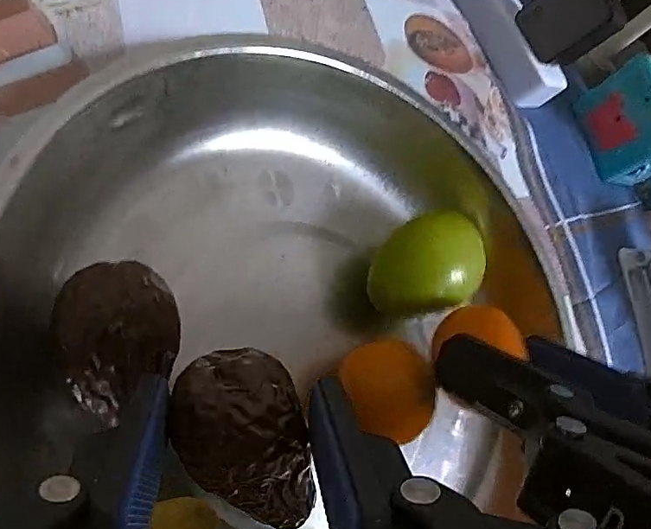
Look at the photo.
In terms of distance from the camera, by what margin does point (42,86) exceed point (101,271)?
2.7 centimetres

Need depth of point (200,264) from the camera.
17.1 centimetres

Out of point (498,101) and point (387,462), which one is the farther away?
point (498,101)

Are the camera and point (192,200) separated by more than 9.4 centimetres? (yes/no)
yes

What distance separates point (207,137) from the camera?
18.0 centimetres

